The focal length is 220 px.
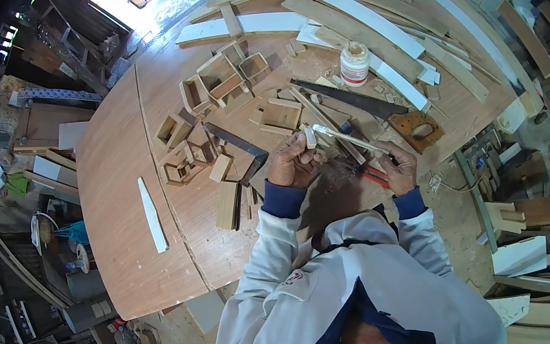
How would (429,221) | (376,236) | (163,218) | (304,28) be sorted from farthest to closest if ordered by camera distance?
(163,218), (304,28), (376,236), (429,221)

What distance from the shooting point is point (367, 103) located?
54.3cm

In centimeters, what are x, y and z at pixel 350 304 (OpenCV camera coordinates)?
(7.8, 13.8, 18.4)

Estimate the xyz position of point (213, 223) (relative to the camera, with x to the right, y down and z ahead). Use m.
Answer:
(-0.195, 0.157, 0.640)

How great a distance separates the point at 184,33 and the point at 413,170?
1052 millimetres

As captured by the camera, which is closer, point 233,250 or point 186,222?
point 233,250

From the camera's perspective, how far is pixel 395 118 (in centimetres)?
50.7

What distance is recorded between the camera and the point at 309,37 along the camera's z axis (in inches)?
23.33

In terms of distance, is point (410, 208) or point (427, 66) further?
point (427, 66)

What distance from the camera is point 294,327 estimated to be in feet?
0.641

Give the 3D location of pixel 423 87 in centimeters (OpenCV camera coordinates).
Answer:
(44.9, -27.1, 50.6)

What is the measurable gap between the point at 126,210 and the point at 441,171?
1.815 meters

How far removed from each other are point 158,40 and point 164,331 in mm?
2437

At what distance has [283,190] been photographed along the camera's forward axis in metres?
0.365

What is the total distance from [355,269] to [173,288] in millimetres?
708

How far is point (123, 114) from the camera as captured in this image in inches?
34.72

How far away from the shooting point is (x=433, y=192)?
113.2 cm

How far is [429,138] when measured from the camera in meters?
0.481

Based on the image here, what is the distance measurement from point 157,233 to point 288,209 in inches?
23.32

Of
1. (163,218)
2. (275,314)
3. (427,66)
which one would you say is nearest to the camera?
(275,314)

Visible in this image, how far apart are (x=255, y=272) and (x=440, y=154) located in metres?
0.572

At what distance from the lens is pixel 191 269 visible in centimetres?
64.4

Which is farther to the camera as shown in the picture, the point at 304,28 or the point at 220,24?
the point at 220,24
